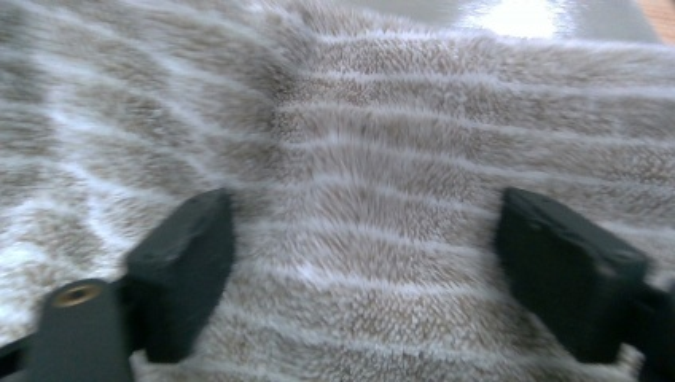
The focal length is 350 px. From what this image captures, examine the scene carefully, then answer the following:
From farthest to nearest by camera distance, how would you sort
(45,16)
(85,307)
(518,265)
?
(45,16)
(518,265)
(85,307)

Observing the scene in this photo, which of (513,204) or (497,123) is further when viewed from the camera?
(497,123)

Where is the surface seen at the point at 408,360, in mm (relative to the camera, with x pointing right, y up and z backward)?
(20, -46, -94)

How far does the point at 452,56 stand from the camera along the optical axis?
0.12 m

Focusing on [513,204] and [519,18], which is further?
[519,18]

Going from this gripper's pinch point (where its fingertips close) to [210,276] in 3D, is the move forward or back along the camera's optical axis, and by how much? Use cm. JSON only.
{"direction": "back", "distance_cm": 2.6}

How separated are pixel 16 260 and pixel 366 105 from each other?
12.3 cm

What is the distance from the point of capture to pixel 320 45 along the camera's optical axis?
140 mm

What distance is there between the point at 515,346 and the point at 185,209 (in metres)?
0.10

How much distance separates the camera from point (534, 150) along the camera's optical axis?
4.67 inches

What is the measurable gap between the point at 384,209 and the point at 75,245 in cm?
10.3

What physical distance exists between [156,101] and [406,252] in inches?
4.50

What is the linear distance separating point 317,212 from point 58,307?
6.8cm

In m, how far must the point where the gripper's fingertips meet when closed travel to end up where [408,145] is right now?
0.03

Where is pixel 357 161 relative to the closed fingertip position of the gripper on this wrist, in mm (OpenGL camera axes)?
(-2, 17, -8)

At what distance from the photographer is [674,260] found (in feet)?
0.31

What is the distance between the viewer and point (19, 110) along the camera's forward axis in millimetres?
142

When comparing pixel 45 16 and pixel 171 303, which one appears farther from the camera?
pixel 45 16

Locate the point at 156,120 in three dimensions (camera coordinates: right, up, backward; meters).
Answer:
(-0.071, 0.028, -0.136)

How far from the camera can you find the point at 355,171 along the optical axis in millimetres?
119

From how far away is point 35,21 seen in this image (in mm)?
154

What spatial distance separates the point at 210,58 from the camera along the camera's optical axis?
0.14 metres

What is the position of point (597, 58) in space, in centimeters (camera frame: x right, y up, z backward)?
(8.6, 4.4, -11.3)

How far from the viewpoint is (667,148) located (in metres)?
0.10

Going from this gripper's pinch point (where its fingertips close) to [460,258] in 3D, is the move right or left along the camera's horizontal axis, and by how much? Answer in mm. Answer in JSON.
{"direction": "right", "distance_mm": 30}

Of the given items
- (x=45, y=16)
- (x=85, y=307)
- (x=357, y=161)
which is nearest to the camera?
(x=85, y=307)

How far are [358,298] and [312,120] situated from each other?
65 mm
